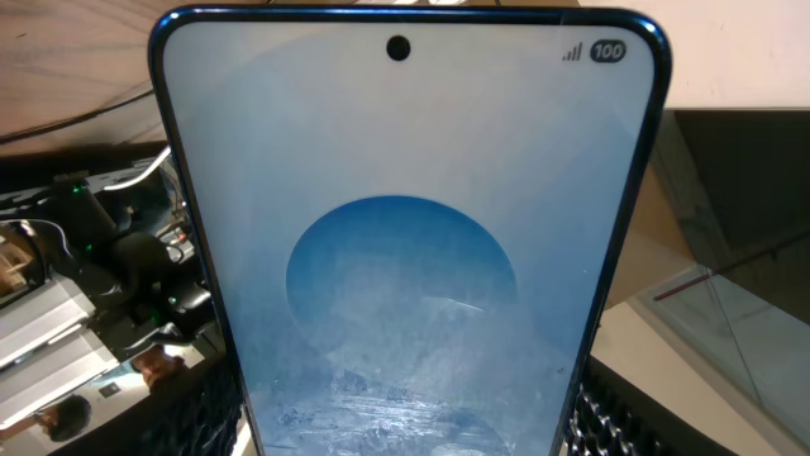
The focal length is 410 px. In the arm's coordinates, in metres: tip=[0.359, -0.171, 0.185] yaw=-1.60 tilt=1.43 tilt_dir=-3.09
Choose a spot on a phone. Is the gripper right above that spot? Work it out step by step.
Phone: pixel (405, 255)
Where the gripper would land: (404, 374)
Error right in the image ~ 0.018 m
Error up in the image ~ 0.011 m
Image right, in the arm's axes = (cos(yaw), sin(yaw)) = (cos(-1.60), sin(-1.60)) = (-0.029, -1.000)
Image up, in the arm's axes = (-sin(yaw), cos(yaw)) = (1.000, -0.029)
Move = error right * image right + error up * image up = 0.018 * (-0.029, -1.000) + 0.011 * (1.000, -0.029) = (0.010, -0.018) m
New position = tip + move = (0.359, -0.171) + (0.010, -0.018) = (0.369, -0.189) m
Length of the move = sqrt(0.010**2 + (-0.018)**2) = 0.021 m
Lined up (within 0.02 m)? 0.021 >= 0.02, so no
